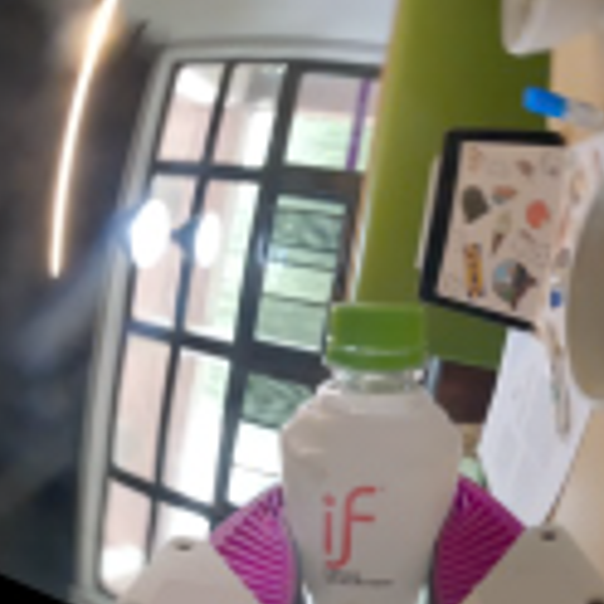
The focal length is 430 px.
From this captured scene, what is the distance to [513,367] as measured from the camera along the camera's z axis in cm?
53.0

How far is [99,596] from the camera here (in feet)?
9.113

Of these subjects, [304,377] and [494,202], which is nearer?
[494,202]

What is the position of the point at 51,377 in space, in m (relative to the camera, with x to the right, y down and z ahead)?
(-2.025, 0.579, 2.917)

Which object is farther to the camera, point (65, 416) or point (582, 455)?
point (65, 416)

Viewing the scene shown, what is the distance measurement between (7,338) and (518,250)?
10.591 ft

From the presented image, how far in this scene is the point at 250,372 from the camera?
10.351 feet

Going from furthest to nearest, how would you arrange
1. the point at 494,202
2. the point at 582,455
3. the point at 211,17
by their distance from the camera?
the point at 211,17 → the point at 494,202 → the point at 582,455

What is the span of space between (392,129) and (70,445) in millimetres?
3362

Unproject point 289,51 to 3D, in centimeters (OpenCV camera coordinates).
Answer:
(-15.3, -185.8, 278.4)

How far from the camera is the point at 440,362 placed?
8.833 feet

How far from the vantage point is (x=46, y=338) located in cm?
285.5

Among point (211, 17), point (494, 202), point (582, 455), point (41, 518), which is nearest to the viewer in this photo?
point (582, 455)

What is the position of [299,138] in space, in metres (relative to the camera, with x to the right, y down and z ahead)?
(-0.046, -1.218, 3.038)

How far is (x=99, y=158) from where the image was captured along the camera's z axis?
2.905m

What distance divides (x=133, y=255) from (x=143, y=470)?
7.061 ft

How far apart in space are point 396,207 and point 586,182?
0.733 m

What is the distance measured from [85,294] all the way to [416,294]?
9.443 feet

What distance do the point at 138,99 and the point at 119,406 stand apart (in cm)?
253.5

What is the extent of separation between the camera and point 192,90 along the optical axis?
3.236 meters

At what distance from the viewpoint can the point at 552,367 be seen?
389 mm

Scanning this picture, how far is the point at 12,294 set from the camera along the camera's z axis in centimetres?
254.2

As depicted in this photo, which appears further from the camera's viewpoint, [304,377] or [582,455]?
[304,377]
